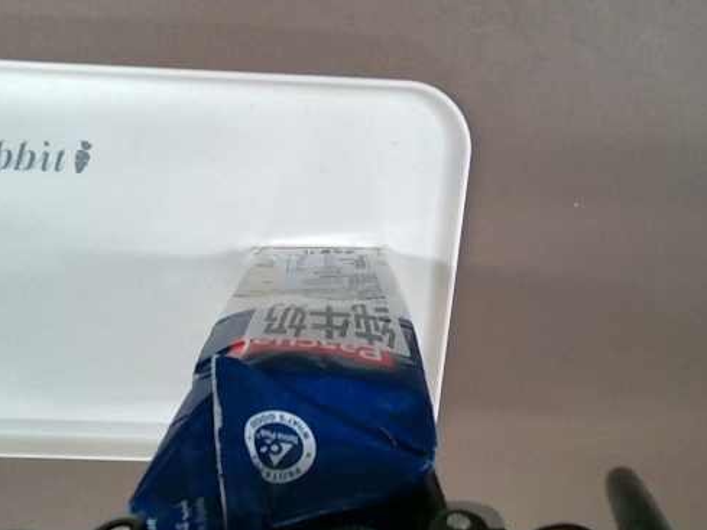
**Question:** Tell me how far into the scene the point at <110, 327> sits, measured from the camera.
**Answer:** Roughly 30.8 centimetres

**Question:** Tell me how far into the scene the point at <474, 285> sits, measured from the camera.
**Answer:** Roughly 31.6 centimetres

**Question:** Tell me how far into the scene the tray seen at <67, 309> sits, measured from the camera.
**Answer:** Roughly 30.3 centimetres

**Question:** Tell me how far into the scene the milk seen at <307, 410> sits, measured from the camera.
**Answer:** Roughly 12.5 centimetres

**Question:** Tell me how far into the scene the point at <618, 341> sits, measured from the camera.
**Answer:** Roughly 33.3 centimetres

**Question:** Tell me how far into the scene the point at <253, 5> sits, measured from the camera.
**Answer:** Roughly 26.3 centimetres

